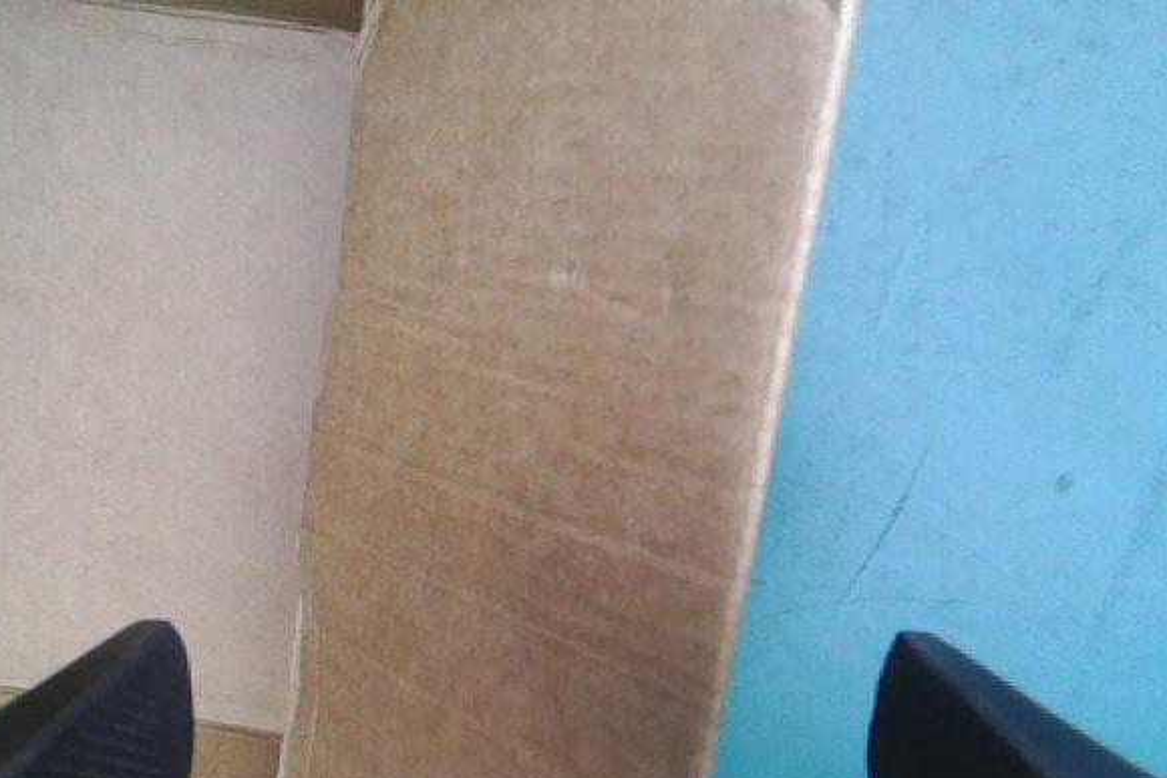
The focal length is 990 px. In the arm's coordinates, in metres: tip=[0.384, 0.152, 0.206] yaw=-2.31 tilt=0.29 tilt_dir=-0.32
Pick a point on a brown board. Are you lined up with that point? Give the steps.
Brown board: pixel (586, 175)
Where the gripper would land: (549, 647)
Gap right in the picture ≈ 0.003 m
Gap up in the picture ≈ 0.066 m
Picture right, in the arm's axes = (cos(yaw), sin(yaw)) = (cos(-2.31), sin(-2.31)) = (-0.674, -0.739)
Picture up, in the arm's axes = (-sin(yaw), cos(yaw)) = (0.739, -0.674)
Move = gap right × picture right + gap up × picture up = 0.003 × (-0.674, -0.739) + 0.066 × (0.739, -0.674) = (0.047, -0.047) m
New position = tip + move = (0.384, 0.152) + (0.047, -0.047) = (0.431, 0.105) m
Distance to move = √(0.047² + (-0.047)²) = 0.066 m
Lined up (within 0.02 m)? 0.066 ≥ 0.02, so no
